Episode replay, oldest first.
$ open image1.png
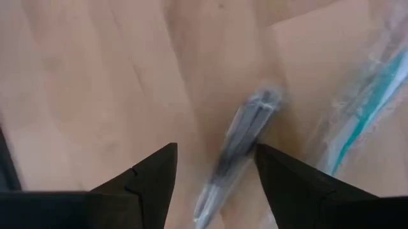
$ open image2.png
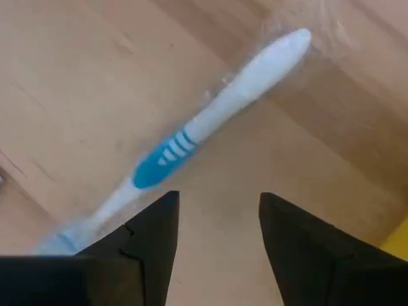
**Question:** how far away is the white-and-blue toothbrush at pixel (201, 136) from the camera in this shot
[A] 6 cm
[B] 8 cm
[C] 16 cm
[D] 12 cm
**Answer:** [D] 12 cm

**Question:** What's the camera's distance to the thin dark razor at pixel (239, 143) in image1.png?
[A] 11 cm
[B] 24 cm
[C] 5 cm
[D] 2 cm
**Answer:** [A] 11 cm

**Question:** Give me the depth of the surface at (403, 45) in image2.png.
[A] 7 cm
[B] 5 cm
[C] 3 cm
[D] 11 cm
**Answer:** [D] 11 cm

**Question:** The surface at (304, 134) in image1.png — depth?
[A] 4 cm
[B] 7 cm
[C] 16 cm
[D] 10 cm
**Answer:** [D] 10 cm

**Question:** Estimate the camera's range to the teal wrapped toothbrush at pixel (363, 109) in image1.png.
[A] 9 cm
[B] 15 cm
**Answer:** [A] 9 cm

